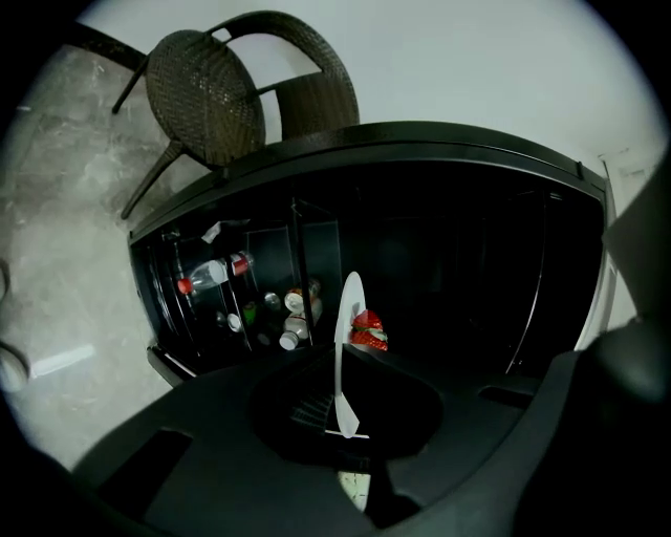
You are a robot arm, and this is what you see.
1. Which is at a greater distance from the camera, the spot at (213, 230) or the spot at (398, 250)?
The spot at (398, 250).
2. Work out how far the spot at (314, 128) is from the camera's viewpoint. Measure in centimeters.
Approx. 41.9 centimeters.
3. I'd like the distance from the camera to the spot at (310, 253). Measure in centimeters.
Approx. 43.8 centimeters.
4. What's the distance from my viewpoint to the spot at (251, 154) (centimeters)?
Approx. 11.9 centimeters.
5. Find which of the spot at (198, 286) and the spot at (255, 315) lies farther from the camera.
The spot at (255, 315).
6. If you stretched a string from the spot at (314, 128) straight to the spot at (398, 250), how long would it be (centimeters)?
Approx. 47.5 centimeters.
